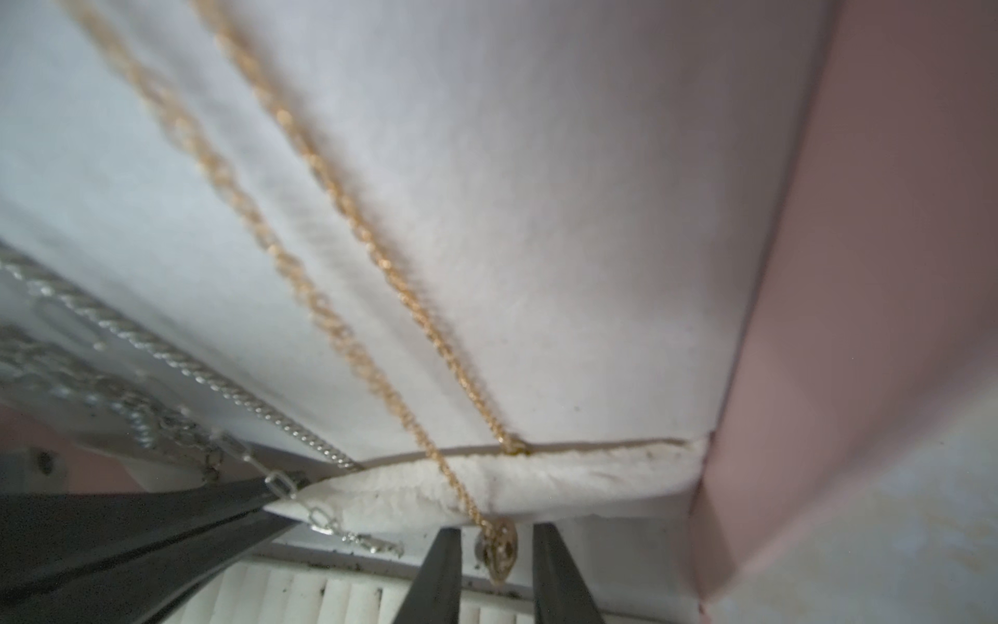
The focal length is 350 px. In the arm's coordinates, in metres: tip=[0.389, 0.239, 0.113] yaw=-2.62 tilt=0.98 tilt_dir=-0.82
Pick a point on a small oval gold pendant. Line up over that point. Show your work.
Small oval gold pendant: at (499, 548)
Spot straight below the gripper: (497, 532)
Gap right in the picture ≈ 0.000 m
Gap up in the picture ≈ -0.004 m
Picture right, in the arm's axes = (cos(yaw), sin(yaw)) = (cos(-2.62), sin(-2.62)) = (-0.867, -0.498)
Picture up, in the arm's axes = (-sin(yaw), cos(yaw)) = (0.498, -0.867)
Move = gap right × picture right + gap up × picture up = 0.000 × (-0.867, -0.498) + (-0.004) × (0.498, -0.867) = (-0.002, 0.003) m
Target = tip + move = (0.389, 0.239) + (-0.002, 0.003) = (0.387, 0.242) m
Distance to move = √((-0.002)² + 0.003²) = 0.004 m
Lined up before the move (within 0.02 m)? 0.004 < 0.02, so yes
